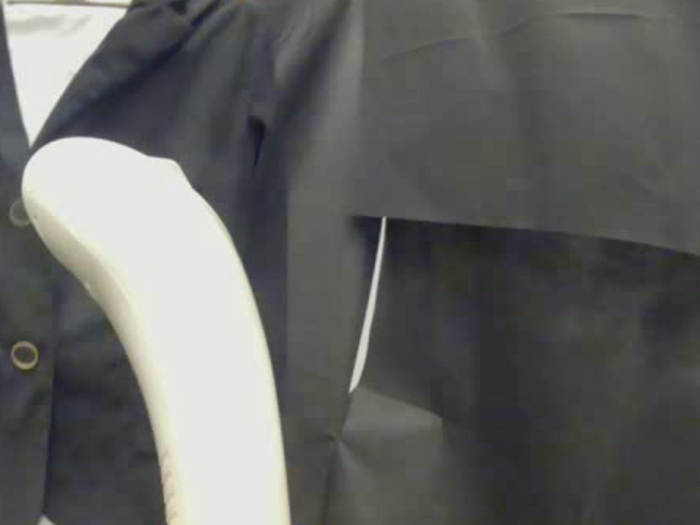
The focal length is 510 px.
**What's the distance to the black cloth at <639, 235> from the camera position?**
About 53.6 centimeters.

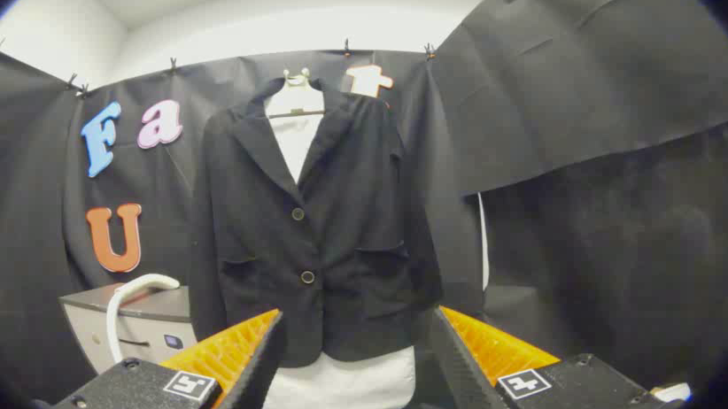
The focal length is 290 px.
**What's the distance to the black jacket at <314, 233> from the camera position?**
About 49.1 centimeters.

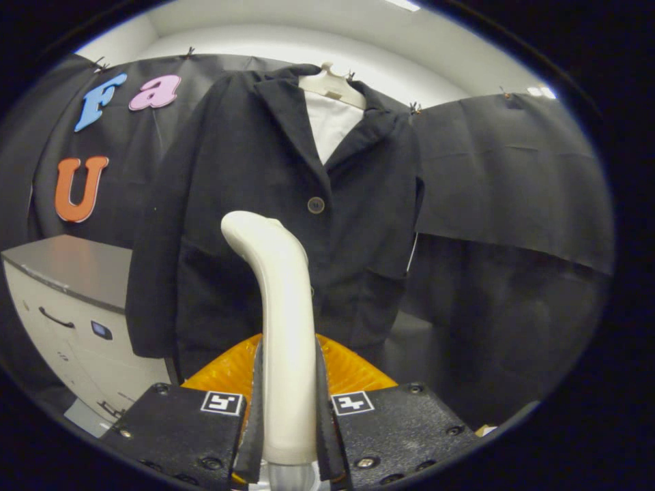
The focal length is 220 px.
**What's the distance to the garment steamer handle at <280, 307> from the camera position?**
About 11.6 centimeters.

